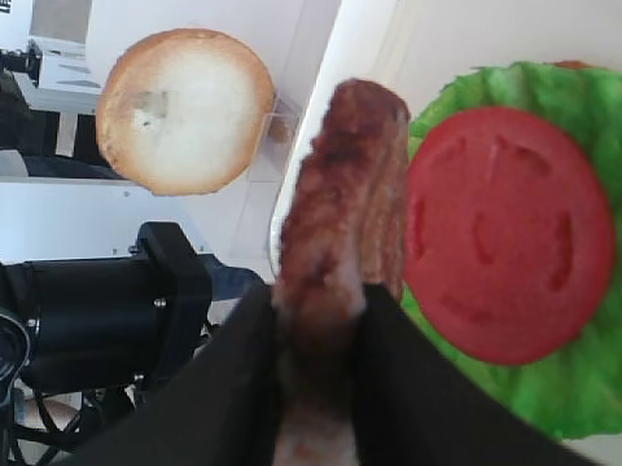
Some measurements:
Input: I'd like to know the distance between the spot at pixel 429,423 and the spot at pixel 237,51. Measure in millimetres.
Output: The distance separating the spot at pixel 429,423 and the spot at pixel 237,51 is roughly 291 mm.
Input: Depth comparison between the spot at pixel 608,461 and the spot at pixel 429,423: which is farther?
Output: Of the spot at pixel 608,461 and the spot at pixel 429,423, the one farther from the camera is the spot at pixel 608,461.
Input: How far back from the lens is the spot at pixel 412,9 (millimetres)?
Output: Relative to the camera, the spot at pixel 412,9 sits at a depth of 275 mm.
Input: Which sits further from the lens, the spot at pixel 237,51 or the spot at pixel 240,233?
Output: For the spot at pixel 240,233 versus the spot at pixel 237,51, the deeper object is the spot at pixel 240,233.
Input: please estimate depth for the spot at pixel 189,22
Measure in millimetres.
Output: The distance between the lens and the spot at pixel 189,22 is 472 mm.
